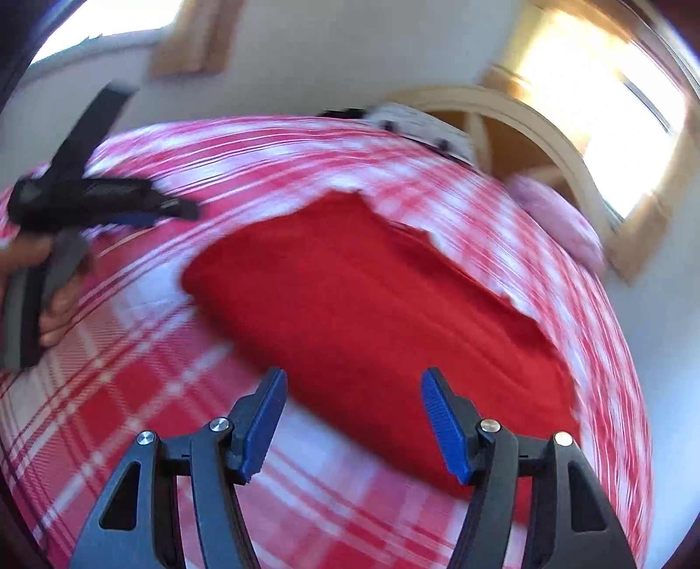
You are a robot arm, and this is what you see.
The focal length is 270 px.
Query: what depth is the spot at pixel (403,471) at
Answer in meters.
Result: 0.143
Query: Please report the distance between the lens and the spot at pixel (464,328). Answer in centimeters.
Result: 24.9
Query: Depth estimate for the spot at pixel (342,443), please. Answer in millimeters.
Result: 148
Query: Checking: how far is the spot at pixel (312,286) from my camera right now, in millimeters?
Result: 212
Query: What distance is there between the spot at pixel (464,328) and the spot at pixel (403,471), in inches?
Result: 6.1
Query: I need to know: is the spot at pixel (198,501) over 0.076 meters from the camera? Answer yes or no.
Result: No
